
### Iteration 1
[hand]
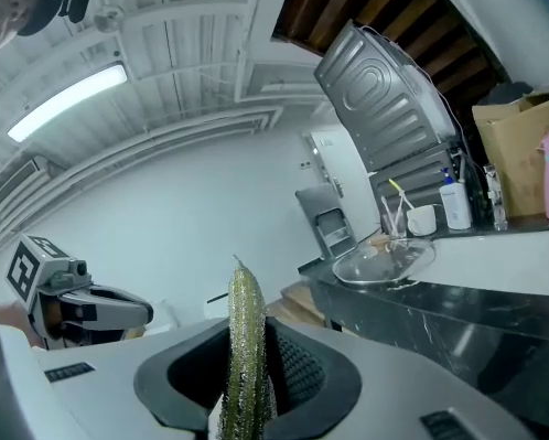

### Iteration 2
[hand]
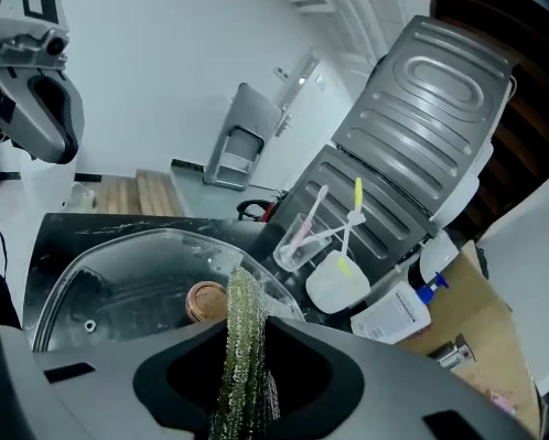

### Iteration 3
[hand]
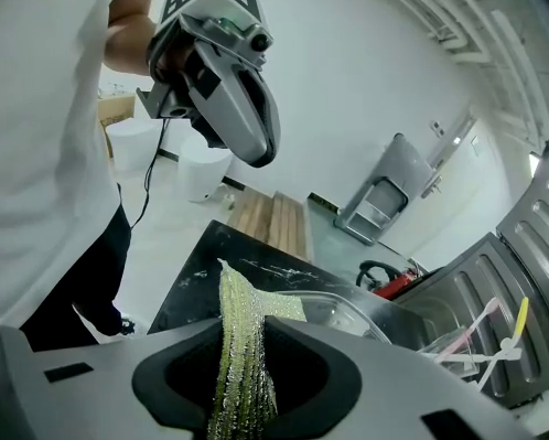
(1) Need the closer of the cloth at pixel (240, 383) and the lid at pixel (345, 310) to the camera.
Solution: The cloth
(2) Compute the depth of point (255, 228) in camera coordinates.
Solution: 4.8 feet
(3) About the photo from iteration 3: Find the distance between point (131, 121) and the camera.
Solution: 3.9 feet
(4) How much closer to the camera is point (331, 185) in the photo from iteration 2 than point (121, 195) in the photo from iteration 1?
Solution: 3.4 feet
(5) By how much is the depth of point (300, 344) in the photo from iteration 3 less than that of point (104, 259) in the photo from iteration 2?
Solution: 0.2 feet
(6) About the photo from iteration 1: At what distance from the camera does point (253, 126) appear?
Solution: 7.8 feet
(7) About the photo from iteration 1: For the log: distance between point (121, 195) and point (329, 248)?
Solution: 9.6 feet
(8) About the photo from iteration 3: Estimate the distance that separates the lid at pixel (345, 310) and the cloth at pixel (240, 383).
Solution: 0.5 feet
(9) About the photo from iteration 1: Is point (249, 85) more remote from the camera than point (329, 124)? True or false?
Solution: False
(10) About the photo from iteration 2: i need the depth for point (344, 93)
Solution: 7.8 feet
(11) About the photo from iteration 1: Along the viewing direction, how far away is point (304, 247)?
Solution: 7.9 feet
